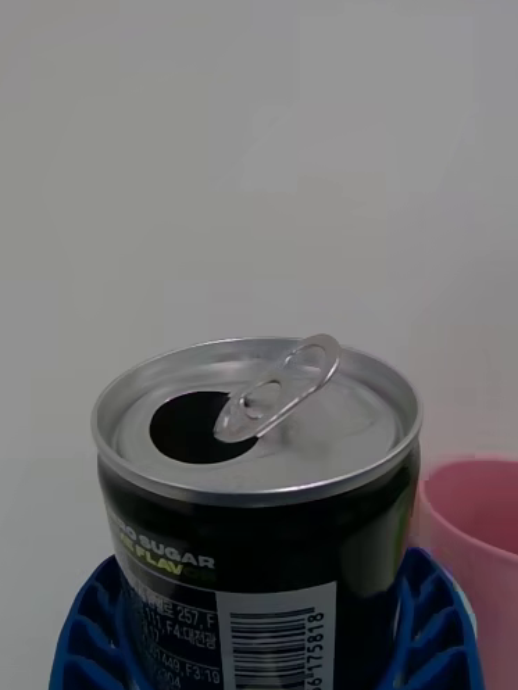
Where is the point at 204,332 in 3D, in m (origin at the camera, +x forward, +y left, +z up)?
(0.373, 0.037, 0.008)

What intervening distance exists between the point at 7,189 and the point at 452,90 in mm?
306

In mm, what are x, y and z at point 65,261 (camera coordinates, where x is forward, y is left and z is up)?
(341, 119, 51)

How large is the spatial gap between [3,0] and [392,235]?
0.28m

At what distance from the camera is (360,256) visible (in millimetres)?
395

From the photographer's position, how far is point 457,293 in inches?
16.64

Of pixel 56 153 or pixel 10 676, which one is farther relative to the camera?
pixel 10 676

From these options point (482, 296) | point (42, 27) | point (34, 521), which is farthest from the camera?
point (482, 296)

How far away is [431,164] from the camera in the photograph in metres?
0.40

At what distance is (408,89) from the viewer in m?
0.39

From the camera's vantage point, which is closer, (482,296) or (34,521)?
(34,521)

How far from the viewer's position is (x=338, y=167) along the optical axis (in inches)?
14.97

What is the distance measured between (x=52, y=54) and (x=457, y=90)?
271 millimetres

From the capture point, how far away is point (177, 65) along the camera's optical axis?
13.47 inches

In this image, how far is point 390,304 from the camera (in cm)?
40.9

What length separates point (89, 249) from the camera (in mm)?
344

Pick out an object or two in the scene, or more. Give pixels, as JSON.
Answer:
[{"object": "can", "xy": [257, 536]}]

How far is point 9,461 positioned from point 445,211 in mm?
352
